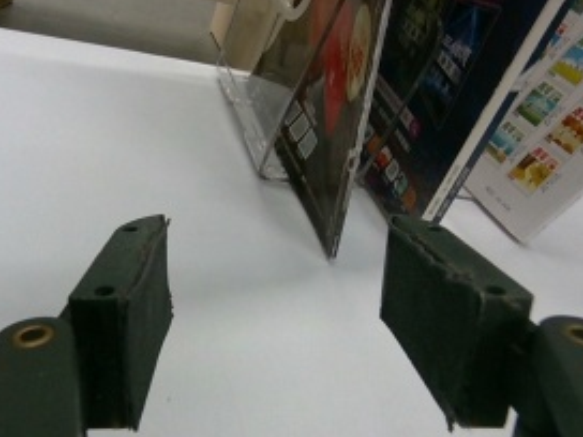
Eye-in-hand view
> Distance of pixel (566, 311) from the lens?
0.347m
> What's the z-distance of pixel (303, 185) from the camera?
0.314m
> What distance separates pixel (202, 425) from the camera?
0.180m
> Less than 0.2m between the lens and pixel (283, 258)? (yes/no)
no
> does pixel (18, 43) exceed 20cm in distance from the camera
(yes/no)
yes
